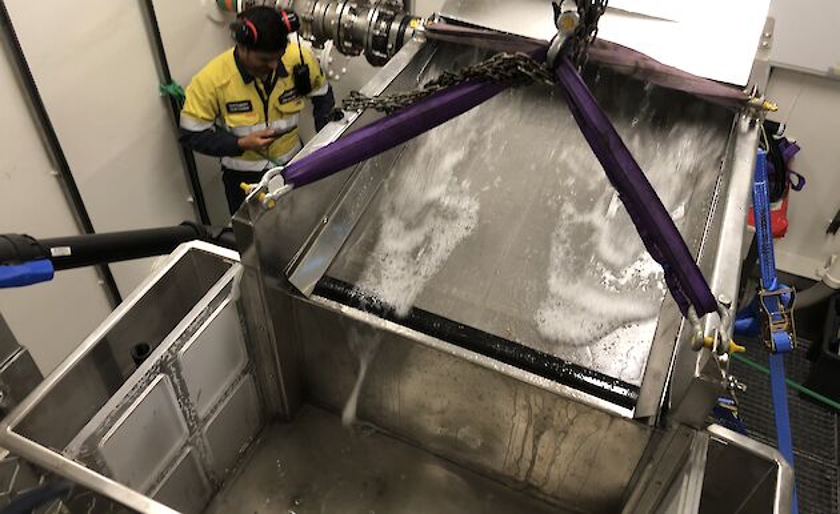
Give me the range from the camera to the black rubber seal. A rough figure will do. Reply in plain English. In camera coordinates, the black rubber seal has a depth of 291cm.
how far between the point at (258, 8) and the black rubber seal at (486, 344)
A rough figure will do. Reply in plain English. The straight-line distance between the point at (258, 8) and the black rubber seal at (486, 344) is 196cm.
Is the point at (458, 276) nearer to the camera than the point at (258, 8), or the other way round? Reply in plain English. The point at (258, 8) and the point at (458, 276) differ in depth, and the closer of them is the point at (458, 276).
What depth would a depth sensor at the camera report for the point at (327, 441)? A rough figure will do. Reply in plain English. The point at (327, 441) is at a depth of 325cm.
